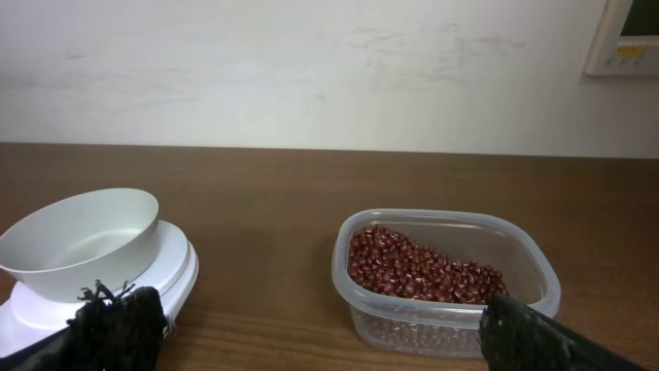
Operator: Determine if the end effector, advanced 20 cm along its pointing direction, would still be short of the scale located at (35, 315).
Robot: no
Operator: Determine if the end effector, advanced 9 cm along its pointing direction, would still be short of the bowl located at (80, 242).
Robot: yes
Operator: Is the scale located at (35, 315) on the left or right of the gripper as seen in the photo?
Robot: left
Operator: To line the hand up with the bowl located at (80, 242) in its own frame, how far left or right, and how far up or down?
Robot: left by 245 mm and down by 118 mm
